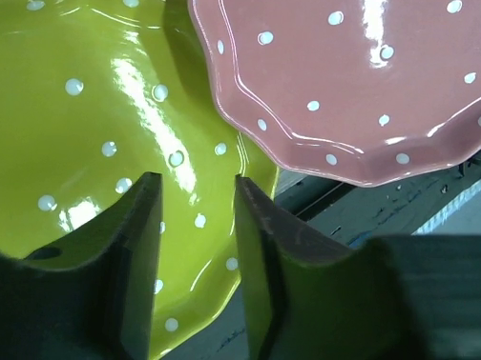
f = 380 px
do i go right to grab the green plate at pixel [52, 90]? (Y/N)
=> N
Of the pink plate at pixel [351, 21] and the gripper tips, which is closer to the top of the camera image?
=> The pink plate at pixel [351, 21] is closer to the top edge than the gripper tips.
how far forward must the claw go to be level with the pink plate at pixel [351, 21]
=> Around 7.5 cm to go.
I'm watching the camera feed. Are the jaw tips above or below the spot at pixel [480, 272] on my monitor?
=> The jaw tips appear above the spot at pixel [480, 272] in the image.
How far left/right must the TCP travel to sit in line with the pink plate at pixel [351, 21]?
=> Estimate: 7.5 cm to the right.
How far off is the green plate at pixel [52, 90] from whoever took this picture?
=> The depth is 16.2 cm.
